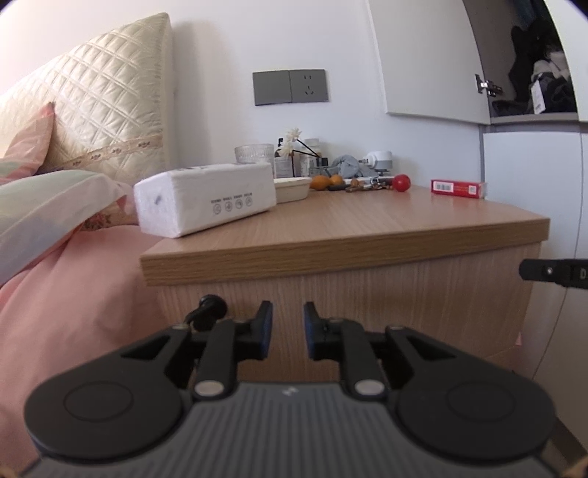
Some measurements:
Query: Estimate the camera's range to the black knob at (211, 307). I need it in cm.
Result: 19.4 centimetres
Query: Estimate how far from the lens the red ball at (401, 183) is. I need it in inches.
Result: 16.2 inches
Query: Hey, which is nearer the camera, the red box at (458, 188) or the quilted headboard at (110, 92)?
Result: The red box
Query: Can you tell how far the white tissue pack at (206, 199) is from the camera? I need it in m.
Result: 0.235 metres
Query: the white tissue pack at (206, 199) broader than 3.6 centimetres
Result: Yep
